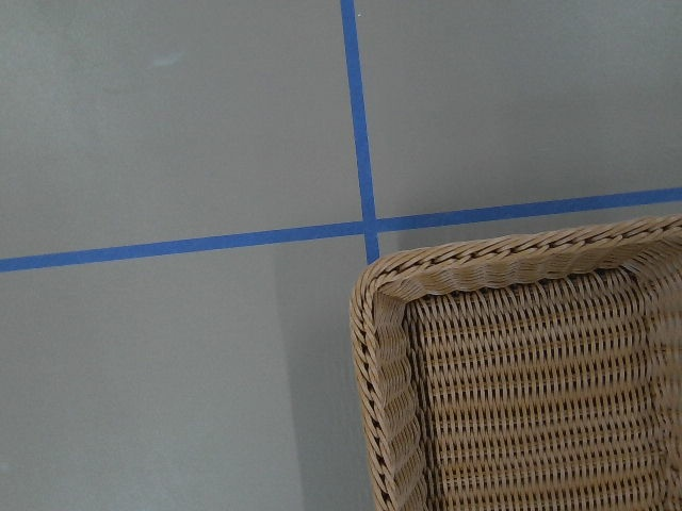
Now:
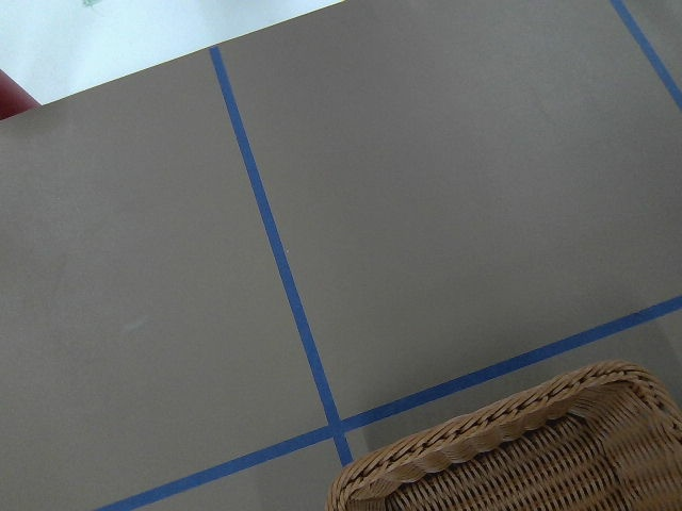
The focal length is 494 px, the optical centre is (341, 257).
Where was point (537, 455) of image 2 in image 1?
[575, 299]
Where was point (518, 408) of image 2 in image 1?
[586, 240]
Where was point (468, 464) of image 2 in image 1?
[500, 291]
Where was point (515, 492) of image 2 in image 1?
[540, 328]
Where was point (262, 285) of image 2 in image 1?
[321, 50]
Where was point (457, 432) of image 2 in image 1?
[511, 250]
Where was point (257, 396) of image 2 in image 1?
[291, 173]
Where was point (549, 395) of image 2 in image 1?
[624, 235]
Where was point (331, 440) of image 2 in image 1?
[362, 236]
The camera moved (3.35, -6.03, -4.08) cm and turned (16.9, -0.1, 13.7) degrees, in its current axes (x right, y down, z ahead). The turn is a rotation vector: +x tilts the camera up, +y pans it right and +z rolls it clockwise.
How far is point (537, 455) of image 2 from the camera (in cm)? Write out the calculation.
Match in image 1: (575, 299)
Lens distortion: small
Without the rotation = (575, 299) rotated by (-16.9, 0.1, -13.7) degrees = (610, 390)
Shift in x = 610 - 537 = 73 px
Pixels from centre = 610 - 341 = 269 px
Depth = (focal length * move right - pixels from centre * move ahead) / shift = (494 * 3.35 - 269 * (-4.08)) / 73 = (1654.9 - (-1097.52)) / 73 = 2752.42 / 73 = 37.7 cm
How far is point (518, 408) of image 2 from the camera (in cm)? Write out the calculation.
Match in image 1: (586, 240)
Lens distortion: small
Without the rotation = (586, 240) rotated by (-16.9, 0.1, -13.7) degrees = (597, 327)
Shift in y = 327 - 408 = -81 px
Pixels from centre = 327 - 257 = 70 px
Depth = (focal length * move down - pixels from centre * move ahead) / shift = (494 * (-6.03) - 70 * (-4.08)) / (-81) = (-2978.82 - (-285.6)) / (-81) = -2693.22 / (-81) = 33.2 cm
